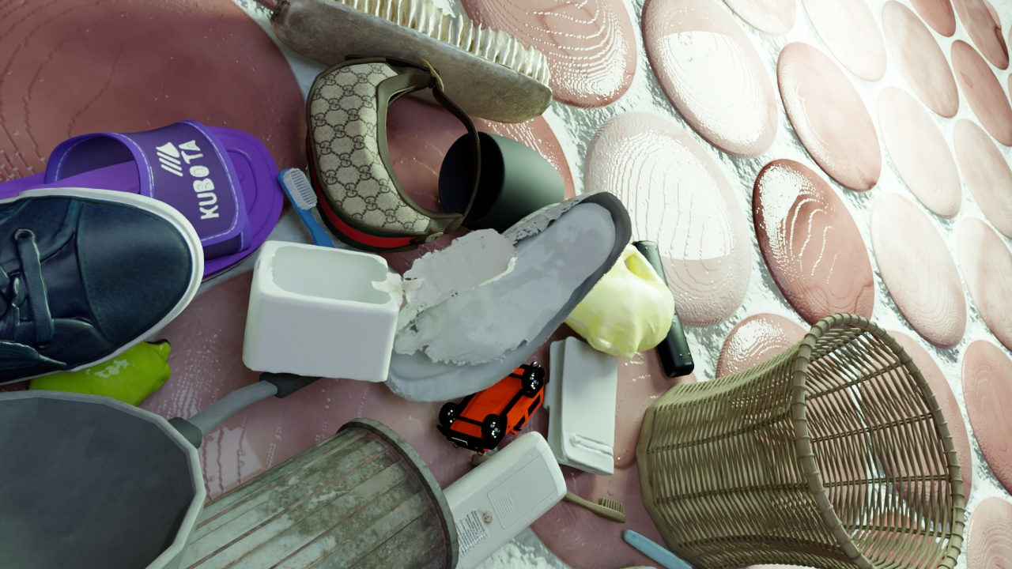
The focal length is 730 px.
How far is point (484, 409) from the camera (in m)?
0.566
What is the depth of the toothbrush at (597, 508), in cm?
62.0
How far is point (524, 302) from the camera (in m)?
0.559
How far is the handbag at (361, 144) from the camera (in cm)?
59.4
